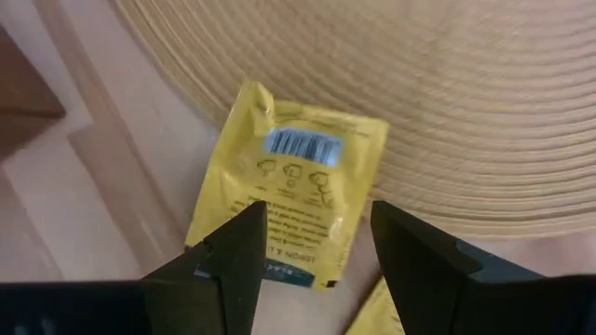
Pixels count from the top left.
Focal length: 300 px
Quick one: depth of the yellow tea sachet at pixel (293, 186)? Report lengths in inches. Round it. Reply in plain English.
Around 5 inches.

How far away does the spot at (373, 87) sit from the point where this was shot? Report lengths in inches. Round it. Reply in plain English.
I'd say 5 inches.

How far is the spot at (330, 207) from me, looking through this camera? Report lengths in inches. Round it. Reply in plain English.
I'd say 5 inches.

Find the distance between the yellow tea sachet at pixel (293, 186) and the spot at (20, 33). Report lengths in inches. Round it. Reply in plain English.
That's roughly 5 inches.

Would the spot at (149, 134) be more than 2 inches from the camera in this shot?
Yes

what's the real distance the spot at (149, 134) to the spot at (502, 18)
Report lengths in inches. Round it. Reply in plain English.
Approximately 6 inches.

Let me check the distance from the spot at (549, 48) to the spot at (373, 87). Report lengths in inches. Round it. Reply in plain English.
roughly 3 inches

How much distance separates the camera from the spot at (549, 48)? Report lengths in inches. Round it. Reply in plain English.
Roughly 5 inches.

